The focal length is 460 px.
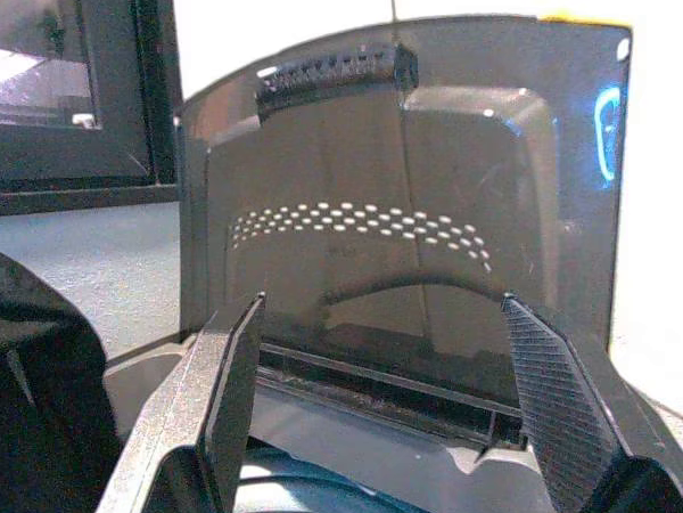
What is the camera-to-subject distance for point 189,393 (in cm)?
7.6

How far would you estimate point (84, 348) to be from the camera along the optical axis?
31.0cm

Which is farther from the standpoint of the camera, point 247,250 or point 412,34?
point 247,250

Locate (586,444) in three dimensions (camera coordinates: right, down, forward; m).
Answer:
(0.040, 0.030, 0.075)

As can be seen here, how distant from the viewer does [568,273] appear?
288mm

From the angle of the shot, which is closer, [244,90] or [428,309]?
[428,309]

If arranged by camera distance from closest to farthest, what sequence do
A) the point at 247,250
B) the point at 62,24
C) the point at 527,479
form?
the point at 527,479 < the point at 247,250 < the point at 62,24

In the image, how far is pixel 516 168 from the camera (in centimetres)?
29.4

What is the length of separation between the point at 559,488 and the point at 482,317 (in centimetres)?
25.5

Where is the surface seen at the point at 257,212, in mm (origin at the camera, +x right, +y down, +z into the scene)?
(-81, -43, 442)

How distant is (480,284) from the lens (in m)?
0.327

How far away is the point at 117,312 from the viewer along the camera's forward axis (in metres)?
0.611

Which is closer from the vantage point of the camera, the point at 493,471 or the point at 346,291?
the point at 493,471

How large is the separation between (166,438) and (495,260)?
11.08 inches

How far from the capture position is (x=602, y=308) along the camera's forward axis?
27.9cm

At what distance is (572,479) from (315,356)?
1.164ft

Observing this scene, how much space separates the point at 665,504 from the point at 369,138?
31.3 centimetres

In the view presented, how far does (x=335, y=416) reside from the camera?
384mm

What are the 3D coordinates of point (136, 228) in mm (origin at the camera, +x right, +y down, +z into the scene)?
(-283, -39, 627)

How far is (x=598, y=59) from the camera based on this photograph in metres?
0.262

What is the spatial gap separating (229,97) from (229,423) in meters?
0.407

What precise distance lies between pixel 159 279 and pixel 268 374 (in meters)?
0.287

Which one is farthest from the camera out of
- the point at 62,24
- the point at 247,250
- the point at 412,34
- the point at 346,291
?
the point at 62,24
